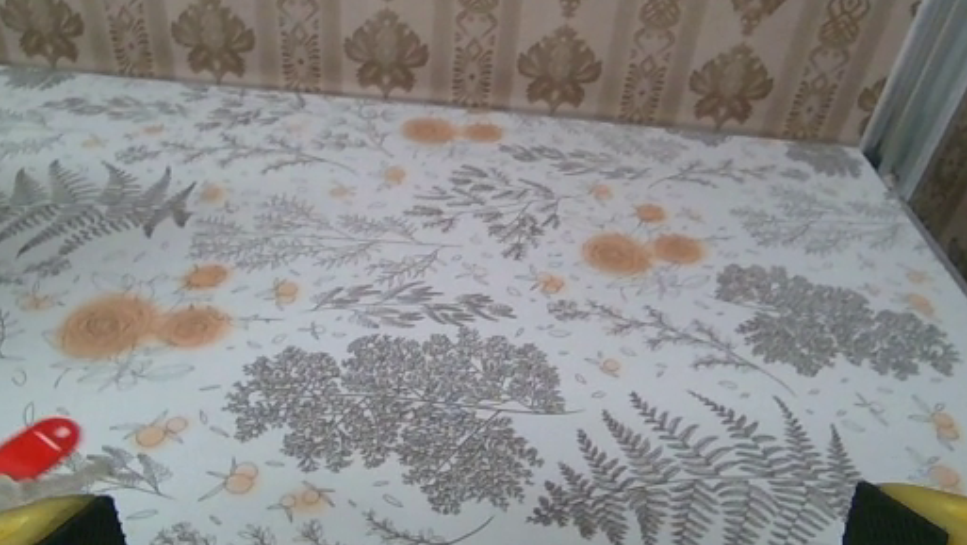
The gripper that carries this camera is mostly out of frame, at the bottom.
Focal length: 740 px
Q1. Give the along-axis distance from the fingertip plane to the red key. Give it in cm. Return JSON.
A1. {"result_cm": 16.9}

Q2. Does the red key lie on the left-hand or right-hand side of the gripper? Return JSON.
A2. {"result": "left"}

